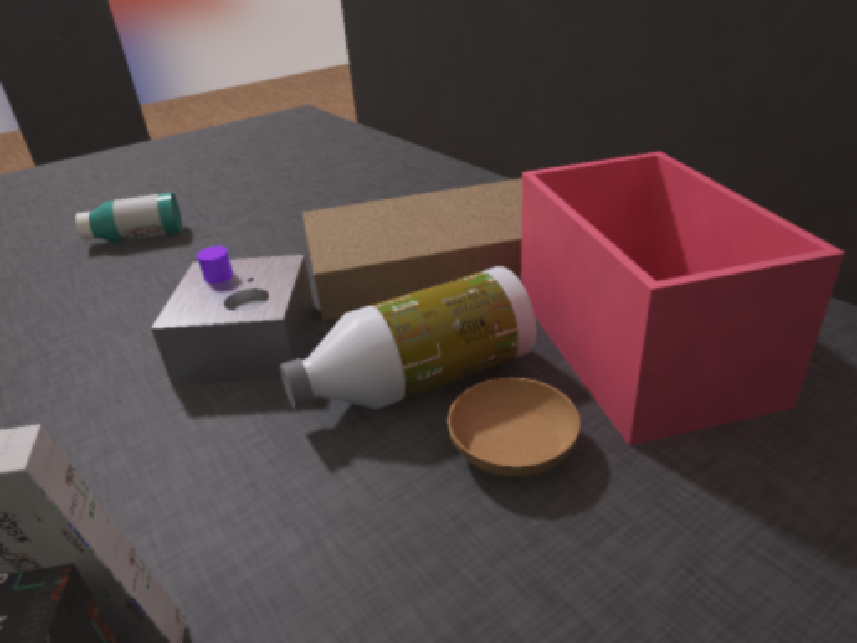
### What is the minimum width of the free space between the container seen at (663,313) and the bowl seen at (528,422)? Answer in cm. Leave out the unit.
2.9

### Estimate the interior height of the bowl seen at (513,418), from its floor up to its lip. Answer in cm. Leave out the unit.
1.7

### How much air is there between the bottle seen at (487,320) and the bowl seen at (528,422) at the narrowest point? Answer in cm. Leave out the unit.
1.8

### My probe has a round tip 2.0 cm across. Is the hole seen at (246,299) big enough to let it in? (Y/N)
Y

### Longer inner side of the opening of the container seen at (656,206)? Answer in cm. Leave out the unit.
18.1

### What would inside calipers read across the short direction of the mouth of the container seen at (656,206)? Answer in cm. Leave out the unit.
10.6

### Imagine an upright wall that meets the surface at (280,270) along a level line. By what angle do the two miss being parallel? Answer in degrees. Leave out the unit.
90

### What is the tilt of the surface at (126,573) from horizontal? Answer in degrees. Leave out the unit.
90

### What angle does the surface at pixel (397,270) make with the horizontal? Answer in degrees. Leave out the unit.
89

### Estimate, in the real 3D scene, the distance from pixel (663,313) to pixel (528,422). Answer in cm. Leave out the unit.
11.6

